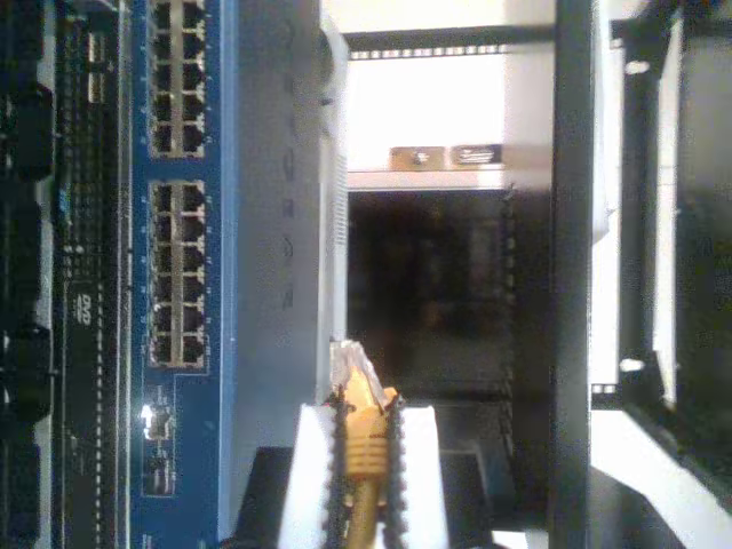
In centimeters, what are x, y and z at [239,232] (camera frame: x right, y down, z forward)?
(-6.7, -2.0, 34.6)

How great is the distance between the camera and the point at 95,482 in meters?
0.324

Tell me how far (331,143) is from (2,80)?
50.1 centimetres

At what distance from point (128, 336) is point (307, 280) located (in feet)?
0.625

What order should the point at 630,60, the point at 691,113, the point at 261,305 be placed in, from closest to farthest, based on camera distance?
the point at 261,305 < the point at 691,113 < the point at 630,60

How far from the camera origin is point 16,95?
1.044 feet

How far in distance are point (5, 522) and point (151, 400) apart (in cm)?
8.5

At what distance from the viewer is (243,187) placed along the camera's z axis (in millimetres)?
347

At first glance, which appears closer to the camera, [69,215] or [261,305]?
[69,215]

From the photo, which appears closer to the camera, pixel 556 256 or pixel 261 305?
pixel 556 256

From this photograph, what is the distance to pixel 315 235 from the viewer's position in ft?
1.735

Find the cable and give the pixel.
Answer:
[364,463]

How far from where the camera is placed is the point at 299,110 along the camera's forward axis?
0.465 metres

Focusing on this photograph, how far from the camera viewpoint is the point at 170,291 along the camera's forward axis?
32.9cm

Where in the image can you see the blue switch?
(184, 229)

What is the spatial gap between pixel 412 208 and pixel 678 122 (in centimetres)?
35.8

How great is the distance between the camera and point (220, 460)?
12.95 inches

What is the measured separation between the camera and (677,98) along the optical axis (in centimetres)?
81.3

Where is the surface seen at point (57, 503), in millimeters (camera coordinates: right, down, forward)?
(-147, 108, 327)
